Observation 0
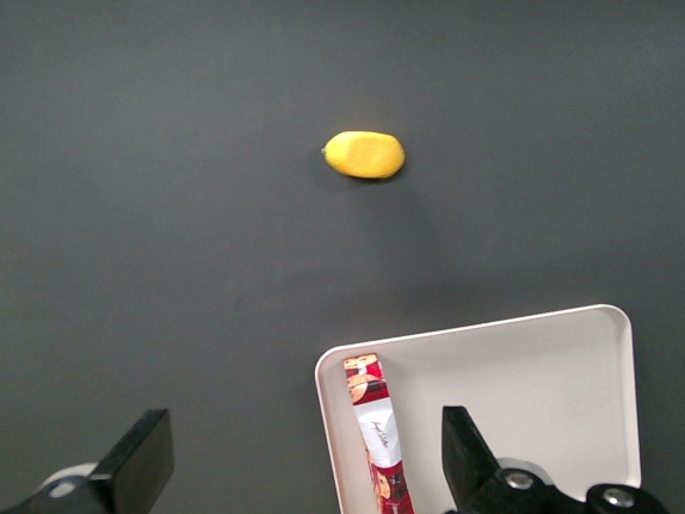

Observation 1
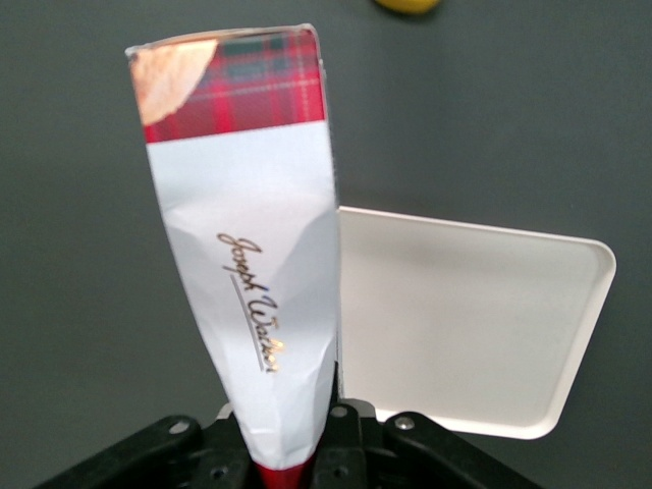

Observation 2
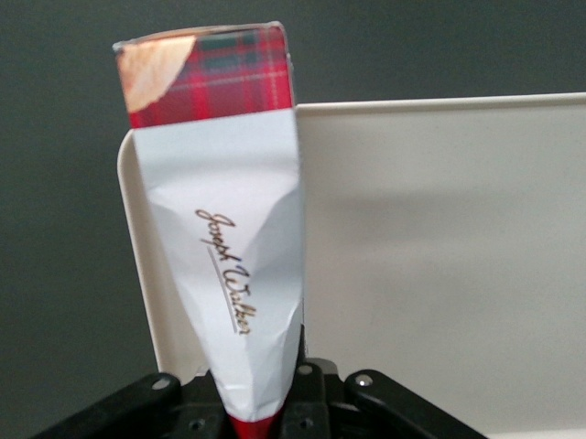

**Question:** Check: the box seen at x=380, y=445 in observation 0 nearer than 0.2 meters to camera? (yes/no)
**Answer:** no

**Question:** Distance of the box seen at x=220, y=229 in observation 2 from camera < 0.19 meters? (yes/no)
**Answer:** yes

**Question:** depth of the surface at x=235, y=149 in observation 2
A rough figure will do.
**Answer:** 0.08 meters

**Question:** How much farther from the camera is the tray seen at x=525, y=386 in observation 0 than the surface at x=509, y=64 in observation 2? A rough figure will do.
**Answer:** 0.36 meters

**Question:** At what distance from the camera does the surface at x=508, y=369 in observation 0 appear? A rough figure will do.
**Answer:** 0.56 meters

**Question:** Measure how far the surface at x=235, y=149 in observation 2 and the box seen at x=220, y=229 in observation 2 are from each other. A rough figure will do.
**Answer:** 0.02 meters

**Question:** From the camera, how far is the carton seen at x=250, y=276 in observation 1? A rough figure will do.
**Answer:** 0.08 meters

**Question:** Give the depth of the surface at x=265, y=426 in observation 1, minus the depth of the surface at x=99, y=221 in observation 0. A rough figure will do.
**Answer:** -0.44 meters

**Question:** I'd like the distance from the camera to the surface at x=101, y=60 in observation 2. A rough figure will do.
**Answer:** 0.19 meters

